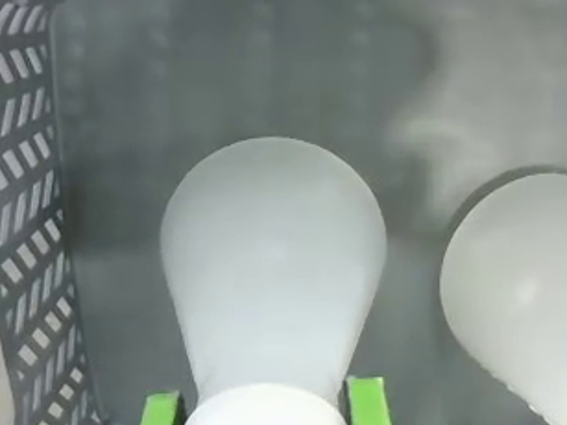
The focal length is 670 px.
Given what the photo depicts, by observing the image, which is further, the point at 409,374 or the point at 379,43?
the point at 409,374

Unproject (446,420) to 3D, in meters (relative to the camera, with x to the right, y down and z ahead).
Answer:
(0.075, 0.093, 0.291)

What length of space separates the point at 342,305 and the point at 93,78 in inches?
5.15

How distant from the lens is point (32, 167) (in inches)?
8.87

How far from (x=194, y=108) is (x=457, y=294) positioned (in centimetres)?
12.0

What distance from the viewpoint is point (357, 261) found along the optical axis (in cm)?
19.8

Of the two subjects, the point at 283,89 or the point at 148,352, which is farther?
the point at 148,352

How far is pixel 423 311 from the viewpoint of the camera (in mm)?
271

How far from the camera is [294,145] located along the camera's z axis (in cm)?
24.3

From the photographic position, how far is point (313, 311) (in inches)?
6.38

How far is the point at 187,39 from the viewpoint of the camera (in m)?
0.234

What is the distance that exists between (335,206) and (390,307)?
3.03 inches

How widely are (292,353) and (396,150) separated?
0.123 meters

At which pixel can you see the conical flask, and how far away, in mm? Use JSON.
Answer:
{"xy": [276, 272], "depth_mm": 173}

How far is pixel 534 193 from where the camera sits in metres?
0.236

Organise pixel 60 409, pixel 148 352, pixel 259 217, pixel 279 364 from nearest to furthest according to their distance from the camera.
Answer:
1. pixel 279 364
2. pixel 259 217
3. pixel 60 409
4. pixel 148 352

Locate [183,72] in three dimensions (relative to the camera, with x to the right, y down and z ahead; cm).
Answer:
(-3.5, -5.1, 23.8)

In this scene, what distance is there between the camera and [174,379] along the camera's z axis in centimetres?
28.8
